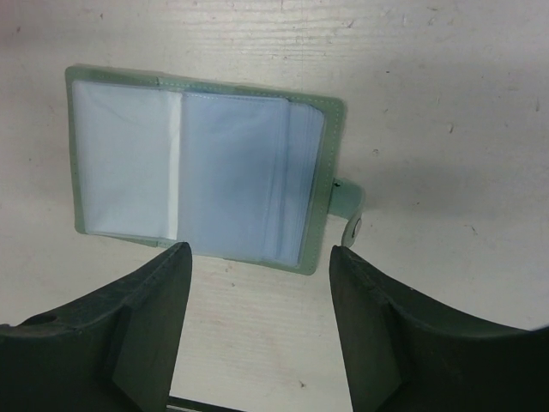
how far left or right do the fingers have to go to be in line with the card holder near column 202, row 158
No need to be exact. I'd say 3 centimetres to the left.
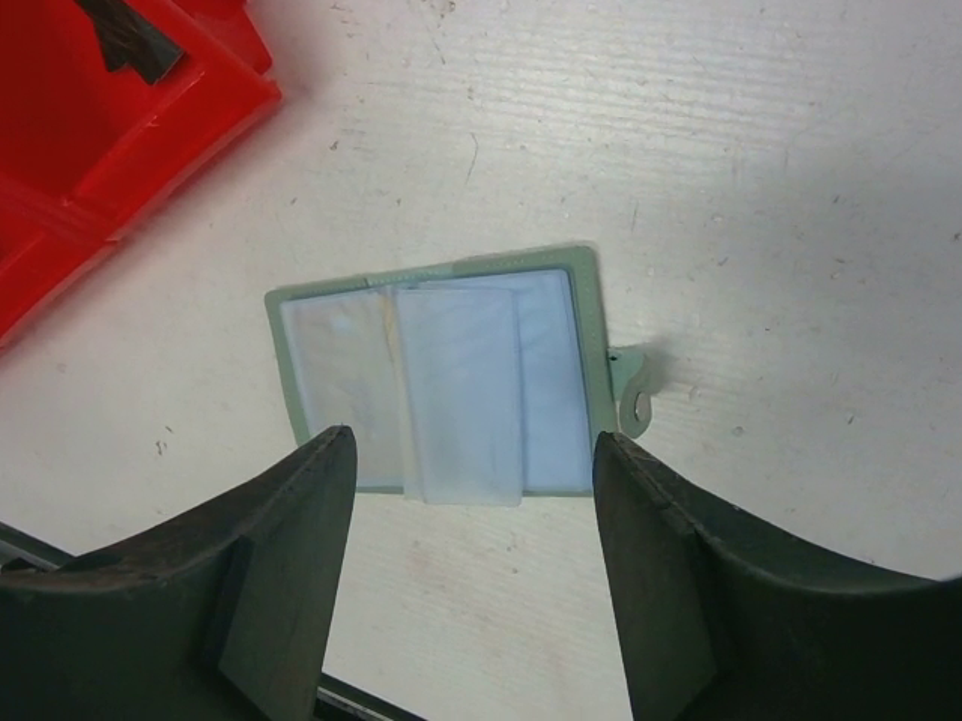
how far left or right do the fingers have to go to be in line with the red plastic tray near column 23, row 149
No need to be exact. I'd say 20 centimetres to the left.
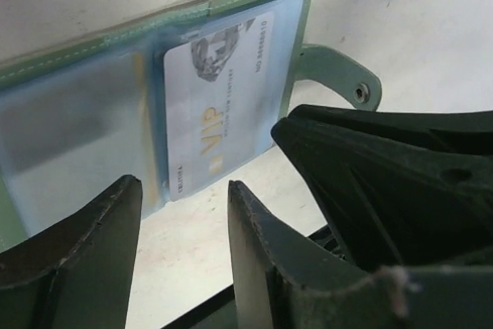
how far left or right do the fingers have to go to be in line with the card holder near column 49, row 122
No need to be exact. I'd say 5 centimetres to the left.
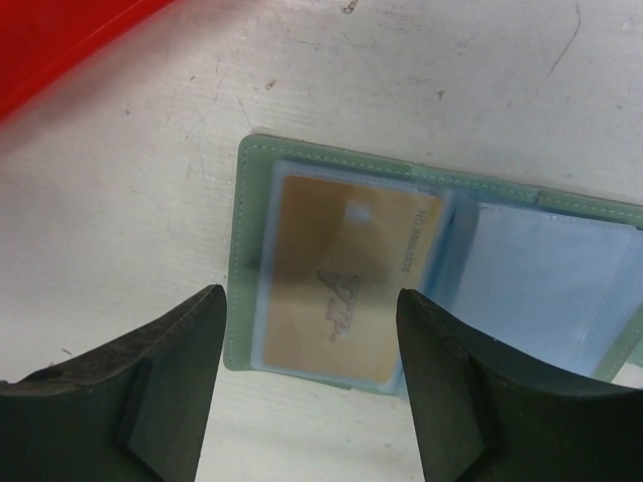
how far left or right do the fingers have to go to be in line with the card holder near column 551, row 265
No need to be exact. I'd say 9 centimetres to the right.
